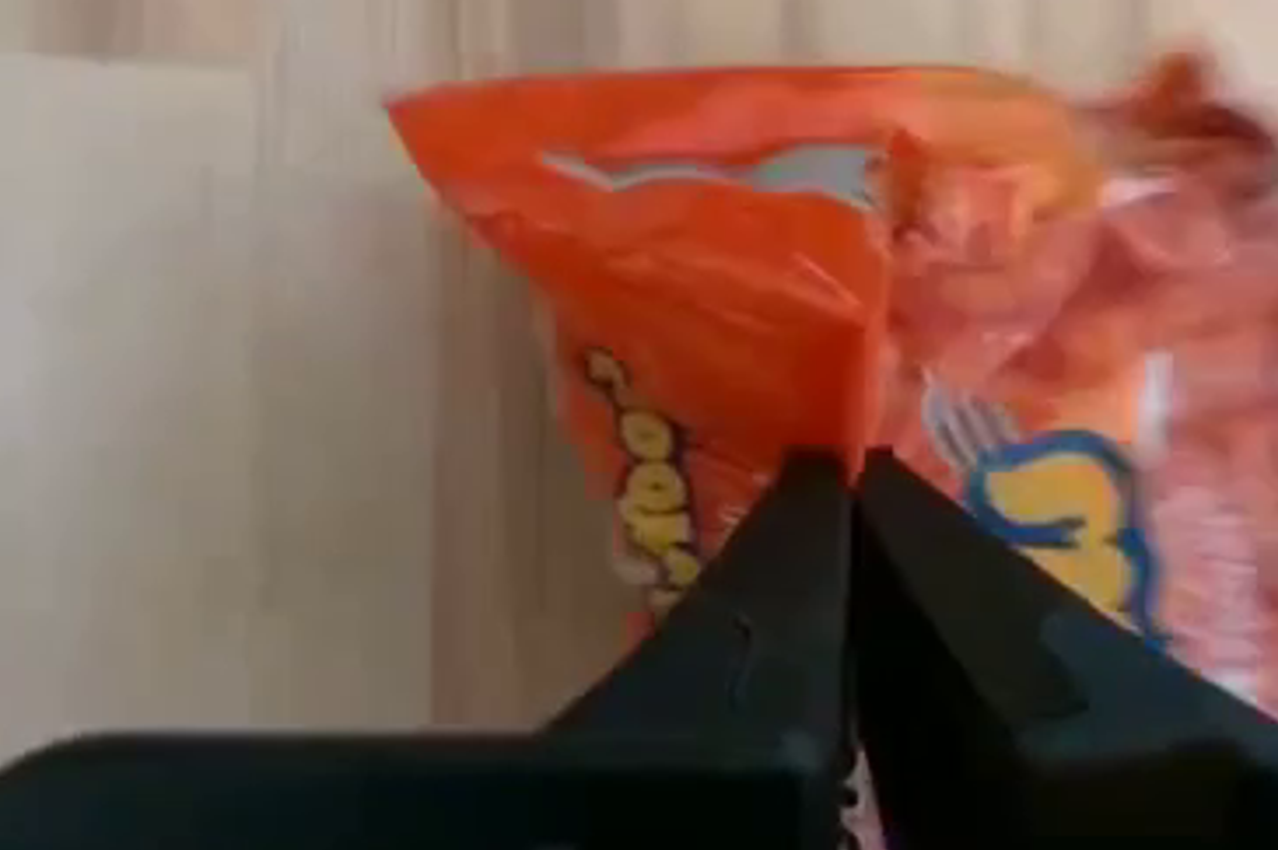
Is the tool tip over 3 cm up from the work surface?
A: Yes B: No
A
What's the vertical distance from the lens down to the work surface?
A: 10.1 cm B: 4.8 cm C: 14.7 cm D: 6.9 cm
C
